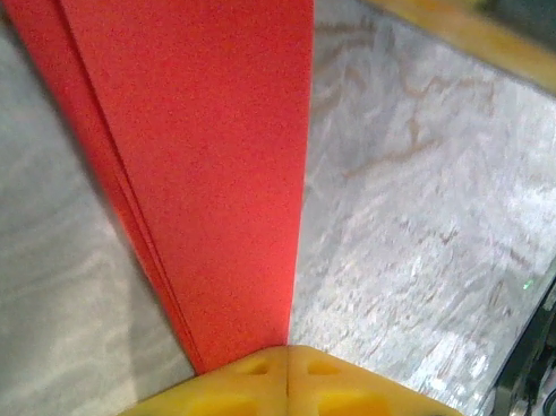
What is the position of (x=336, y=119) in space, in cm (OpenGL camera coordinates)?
(1.2, 1.8, -8.9)

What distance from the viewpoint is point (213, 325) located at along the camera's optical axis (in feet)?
0.25

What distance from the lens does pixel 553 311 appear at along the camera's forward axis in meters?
0.32

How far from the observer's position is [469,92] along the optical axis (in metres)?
0.13

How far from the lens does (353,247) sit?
107mm

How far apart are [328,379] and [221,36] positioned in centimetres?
5.7

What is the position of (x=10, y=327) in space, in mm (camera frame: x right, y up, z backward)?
(-32, -14, -53)

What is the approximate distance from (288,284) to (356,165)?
3.1 cm

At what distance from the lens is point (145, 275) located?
6.5 cm

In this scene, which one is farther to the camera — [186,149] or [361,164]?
[361,164]

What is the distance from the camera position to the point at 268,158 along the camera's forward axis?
7.7cm

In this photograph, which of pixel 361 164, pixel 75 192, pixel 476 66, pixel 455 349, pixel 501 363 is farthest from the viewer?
pixel 501 363

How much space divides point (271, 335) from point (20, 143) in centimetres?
5.8

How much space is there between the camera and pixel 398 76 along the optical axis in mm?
102

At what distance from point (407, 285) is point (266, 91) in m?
0.09

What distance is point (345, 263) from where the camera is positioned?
0.349 ft

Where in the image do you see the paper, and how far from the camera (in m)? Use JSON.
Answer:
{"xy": [204, 138], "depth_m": 0.066}

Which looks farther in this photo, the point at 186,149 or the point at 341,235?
the point at 341,235
